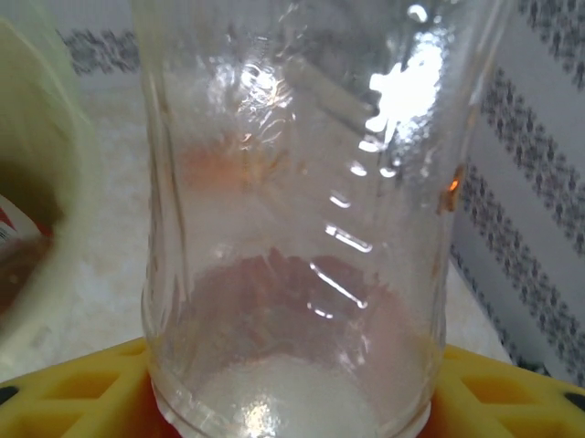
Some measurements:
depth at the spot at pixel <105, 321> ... 41.0 cm
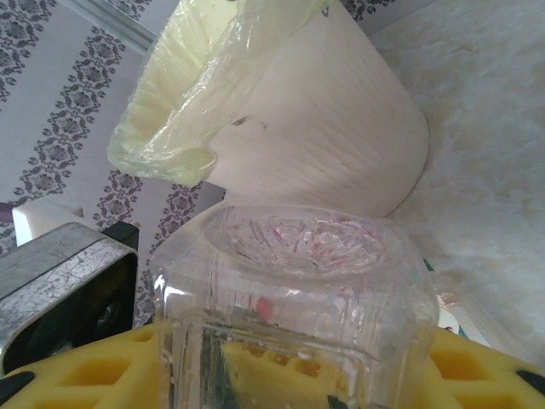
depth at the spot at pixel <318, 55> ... 27.6 cm
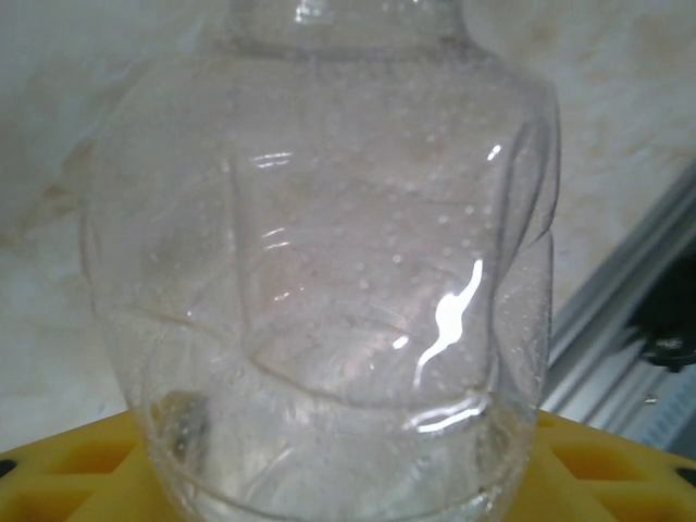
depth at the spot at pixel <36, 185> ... 22.2 cm
